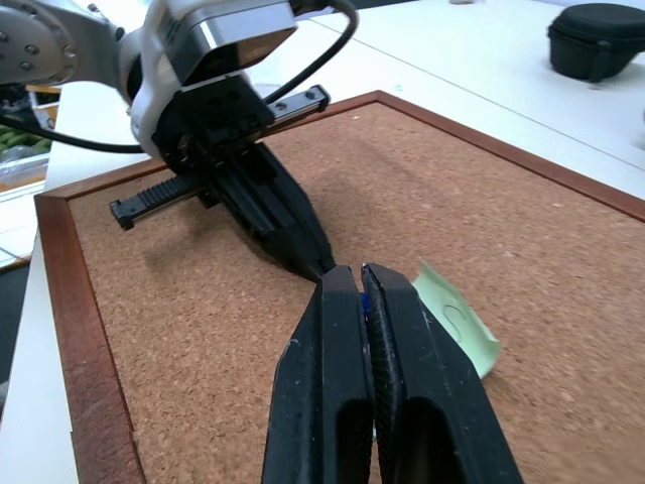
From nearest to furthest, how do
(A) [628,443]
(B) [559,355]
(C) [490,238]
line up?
(A) [628,443], (B) [559,355], (C) [490,238]

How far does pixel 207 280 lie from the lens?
19.4cm

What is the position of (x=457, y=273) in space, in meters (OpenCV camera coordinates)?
(0.066, 0.016, 0.189)

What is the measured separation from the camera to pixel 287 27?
161 millimetres

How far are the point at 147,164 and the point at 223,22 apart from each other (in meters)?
0.171

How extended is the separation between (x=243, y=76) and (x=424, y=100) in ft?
0.825

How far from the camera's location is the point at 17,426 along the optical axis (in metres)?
0.159

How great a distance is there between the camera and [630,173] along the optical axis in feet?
0.900

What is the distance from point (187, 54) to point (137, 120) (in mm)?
61

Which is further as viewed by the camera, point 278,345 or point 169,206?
point 169,206

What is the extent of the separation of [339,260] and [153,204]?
0.095 m

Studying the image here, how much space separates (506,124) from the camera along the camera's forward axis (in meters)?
0.342

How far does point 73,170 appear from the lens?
31.6cm

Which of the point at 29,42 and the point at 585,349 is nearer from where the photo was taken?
the point at 585,349

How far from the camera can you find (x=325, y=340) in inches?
2.67

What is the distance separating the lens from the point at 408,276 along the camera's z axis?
0.618 feet

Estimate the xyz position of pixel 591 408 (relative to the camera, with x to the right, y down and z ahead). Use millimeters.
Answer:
(95, 58, 136)

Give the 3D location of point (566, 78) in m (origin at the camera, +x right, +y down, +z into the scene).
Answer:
(0.269, -0.175, 0.423)

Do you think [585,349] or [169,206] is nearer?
[585,349]

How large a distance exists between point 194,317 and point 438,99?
0.329 m

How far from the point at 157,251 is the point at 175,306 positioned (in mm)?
44

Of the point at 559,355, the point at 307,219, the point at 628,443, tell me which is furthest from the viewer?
the point at 307,219

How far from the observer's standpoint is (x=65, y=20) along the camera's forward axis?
0.683 ft
